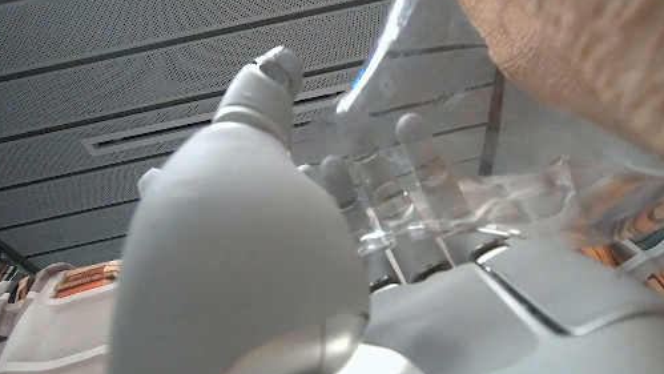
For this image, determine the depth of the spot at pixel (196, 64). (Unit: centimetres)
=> about 120.7 centimetres
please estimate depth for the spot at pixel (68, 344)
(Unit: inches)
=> about 23.5 inches
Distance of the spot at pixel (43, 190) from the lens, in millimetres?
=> about 1426 millimetres
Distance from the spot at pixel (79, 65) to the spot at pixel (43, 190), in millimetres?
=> about 647 millimetres
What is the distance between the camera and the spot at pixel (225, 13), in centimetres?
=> about 112.2 centimetres
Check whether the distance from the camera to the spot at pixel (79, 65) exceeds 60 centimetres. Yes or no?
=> yes
